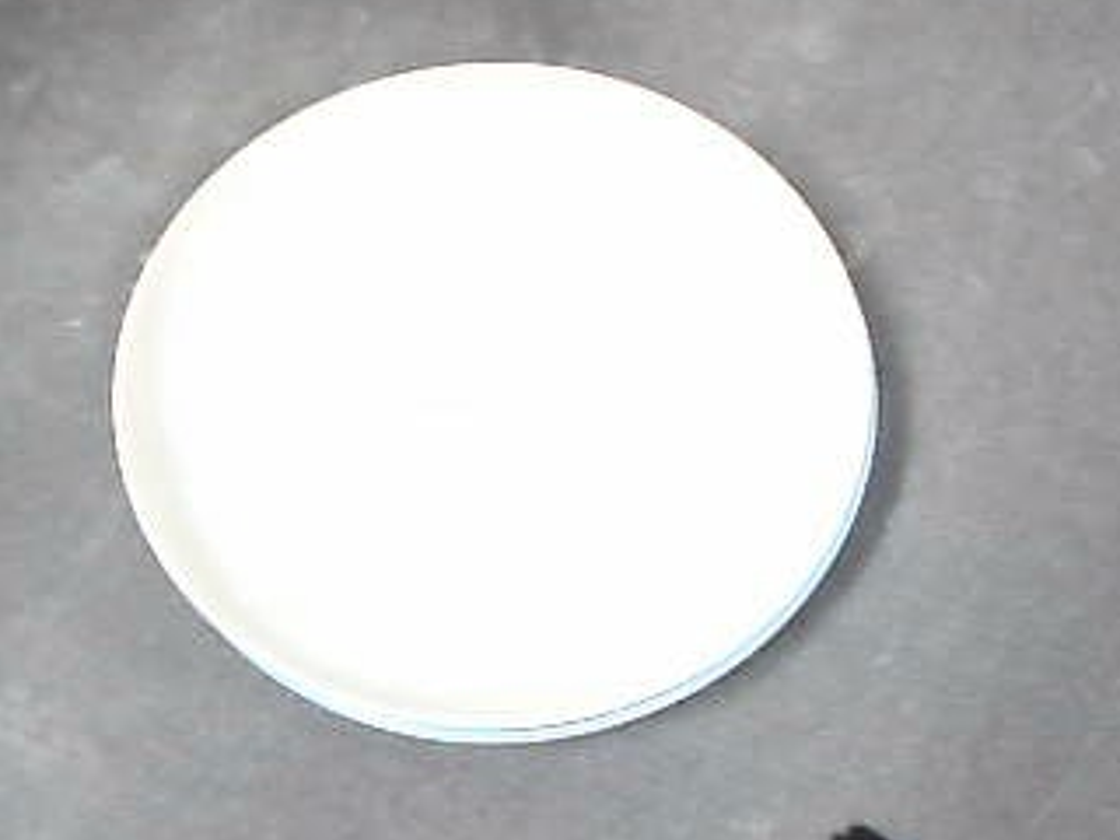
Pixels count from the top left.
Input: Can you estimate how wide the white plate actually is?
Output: 20.9 centimetres.
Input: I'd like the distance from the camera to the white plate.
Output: 45.7 centimetres.
